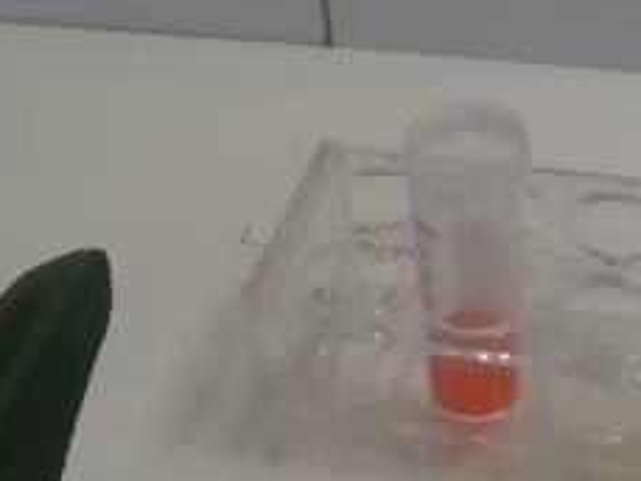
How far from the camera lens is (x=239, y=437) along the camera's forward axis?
0.31 metres

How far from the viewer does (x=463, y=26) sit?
1.513ft

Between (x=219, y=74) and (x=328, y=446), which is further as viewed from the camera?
(x=219, y=74)

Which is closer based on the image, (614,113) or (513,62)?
(614,113)

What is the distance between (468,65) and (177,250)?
182mm

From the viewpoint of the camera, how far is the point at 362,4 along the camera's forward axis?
1.540ft

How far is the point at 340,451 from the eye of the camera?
0.30 meters

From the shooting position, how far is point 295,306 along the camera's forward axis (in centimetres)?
33.5

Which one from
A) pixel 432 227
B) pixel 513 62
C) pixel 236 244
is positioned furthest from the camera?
pixel 513 62

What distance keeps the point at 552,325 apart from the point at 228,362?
0.13 m

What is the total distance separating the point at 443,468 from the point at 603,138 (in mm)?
194

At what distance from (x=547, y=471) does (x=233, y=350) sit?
125 millimetres

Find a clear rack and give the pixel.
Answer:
(317,336)

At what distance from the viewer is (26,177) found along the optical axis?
0.44 meters

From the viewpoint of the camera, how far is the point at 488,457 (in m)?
0.29

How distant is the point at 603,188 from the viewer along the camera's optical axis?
30.1 centimetres

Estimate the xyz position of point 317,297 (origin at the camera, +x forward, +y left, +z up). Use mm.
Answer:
(343, 0, -22)

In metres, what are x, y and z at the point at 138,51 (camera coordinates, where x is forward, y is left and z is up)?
(0.520, 0.099, 0.103)
